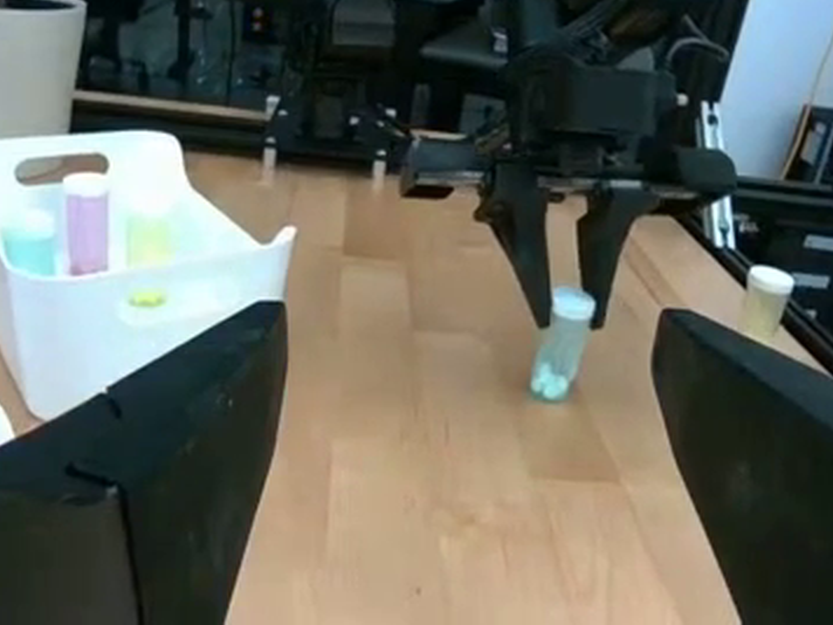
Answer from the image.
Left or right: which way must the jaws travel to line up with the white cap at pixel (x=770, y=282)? Right, as far as I can tell.
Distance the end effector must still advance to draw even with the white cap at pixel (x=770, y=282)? 337 millimeters or so.
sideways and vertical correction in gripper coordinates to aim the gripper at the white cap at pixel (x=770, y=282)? Shift 218 millimeters to the right and 149 millimeters down.
